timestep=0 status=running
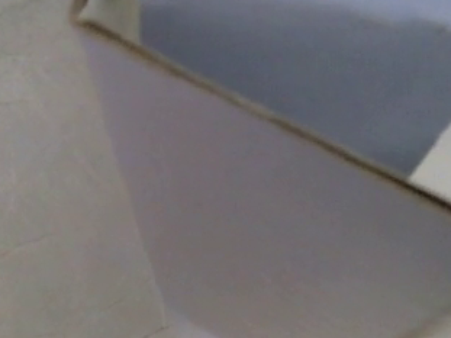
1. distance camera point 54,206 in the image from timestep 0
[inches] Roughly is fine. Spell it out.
six inches
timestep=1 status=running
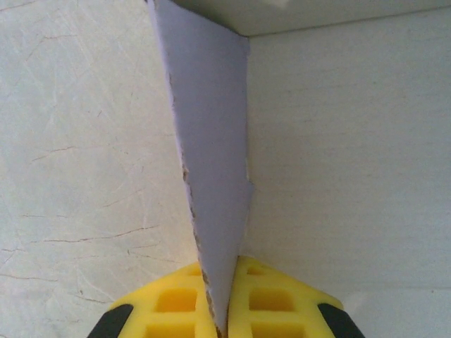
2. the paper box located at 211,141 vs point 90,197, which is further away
point 90,197
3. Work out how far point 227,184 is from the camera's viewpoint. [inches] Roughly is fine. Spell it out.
three inches
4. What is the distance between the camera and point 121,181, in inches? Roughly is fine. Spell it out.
four inches
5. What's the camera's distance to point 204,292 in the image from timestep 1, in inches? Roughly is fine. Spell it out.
three inches
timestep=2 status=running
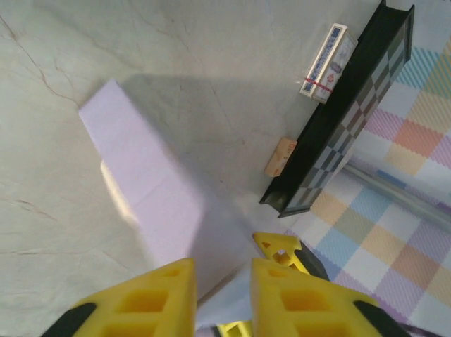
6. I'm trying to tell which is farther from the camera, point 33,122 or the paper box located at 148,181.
point 33,122
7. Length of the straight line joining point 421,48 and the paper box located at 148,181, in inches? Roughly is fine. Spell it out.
twenty-five inches
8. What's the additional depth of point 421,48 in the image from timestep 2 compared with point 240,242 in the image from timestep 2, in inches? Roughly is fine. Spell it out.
seventeen inches
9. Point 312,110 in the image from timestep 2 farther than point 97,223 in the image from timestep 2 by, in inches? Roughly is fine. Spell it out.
eight inches
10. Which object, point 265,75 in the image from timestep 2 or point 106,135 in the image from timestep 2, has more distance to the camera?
point 265,75 in the image from timestep 2
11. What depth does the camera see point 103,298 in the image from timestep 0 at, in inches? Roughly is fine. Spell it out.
six inches
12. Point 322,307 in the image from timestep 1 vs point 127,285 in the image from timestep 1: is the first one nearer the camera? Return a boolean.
true
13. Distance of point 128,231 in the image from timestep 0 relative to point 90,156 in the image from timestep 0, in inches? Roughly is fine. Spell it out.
one inch
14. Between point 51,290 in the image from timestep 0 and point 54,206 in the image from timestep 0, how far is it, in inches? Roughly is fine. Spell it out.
one inch
